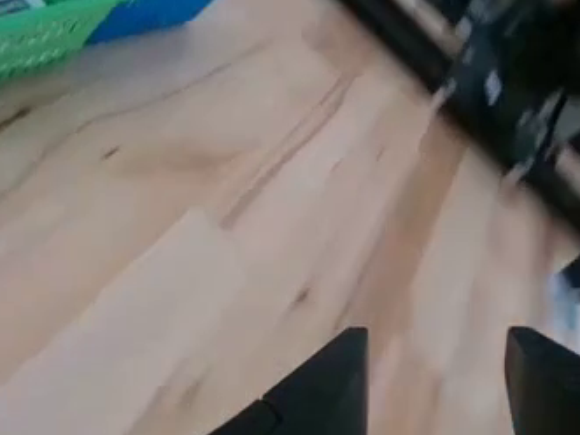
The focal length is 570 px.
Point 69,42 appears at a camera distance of 29 centimeters.
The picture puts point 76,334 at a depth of 23 centimeters.
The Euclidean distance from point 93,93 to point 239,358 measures 15 centimeters.
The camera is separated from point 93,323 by 24 centimeters.
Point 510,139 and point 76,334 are 44 centimeters apart.
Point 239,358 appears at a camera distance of 26 centimeters.
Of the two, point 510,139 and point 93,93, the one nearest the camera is point 93,93.
